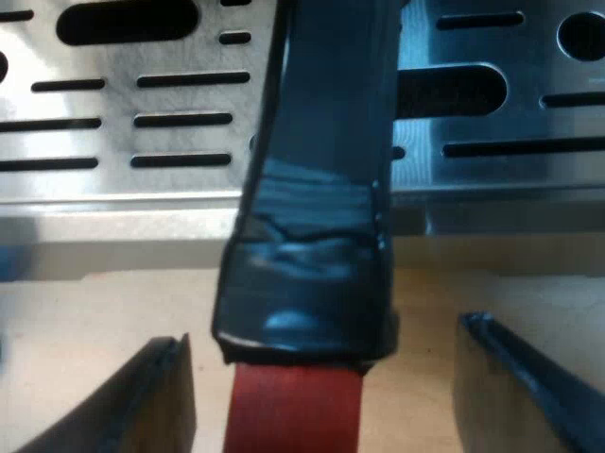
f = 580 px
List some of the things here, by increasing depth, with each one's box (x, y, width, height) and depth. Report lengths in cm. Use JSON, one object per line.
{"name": "black and red handle", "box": [213, 0, 188, 453], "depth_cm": 8.4}
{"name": "perforated metal tray", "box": [0, 0, 605, 277], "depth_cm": 21.0}

